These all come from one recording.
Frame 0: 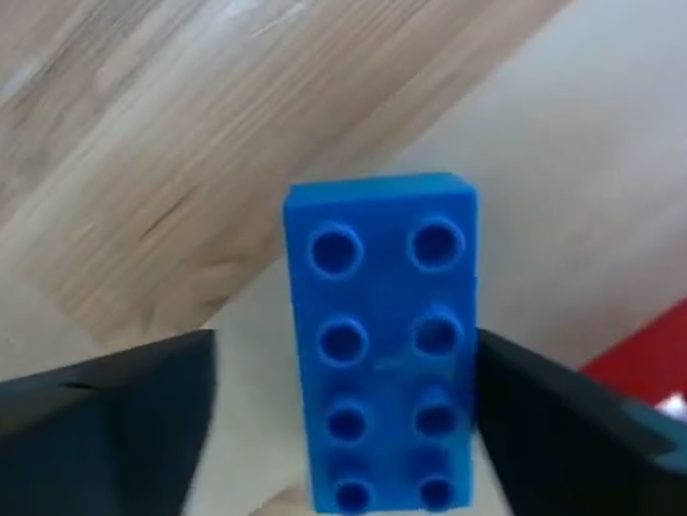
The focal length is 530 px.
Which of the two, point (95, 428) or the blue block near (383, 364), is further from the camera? blue block near (383, 364)
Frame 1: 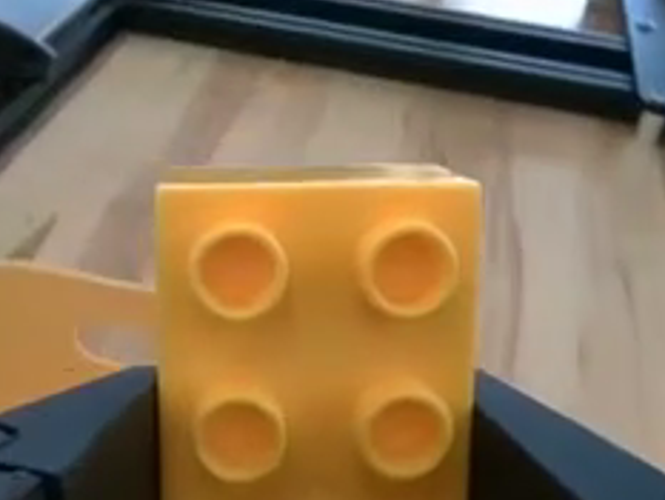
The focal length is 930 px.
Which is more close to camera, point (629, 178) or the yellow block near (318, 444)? yellow block near (318, 444)
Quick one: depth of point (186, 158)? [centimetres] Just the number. 44.6
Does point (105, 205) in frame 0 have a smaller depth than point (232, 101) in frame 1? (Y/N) Y
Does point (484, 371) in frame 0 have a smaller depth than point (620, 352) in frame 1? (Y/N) Y
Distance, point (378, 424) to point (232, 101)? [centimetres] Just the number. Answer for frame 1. 42.3
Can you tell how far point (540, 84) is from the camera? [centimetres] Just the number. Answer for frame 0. 9.5
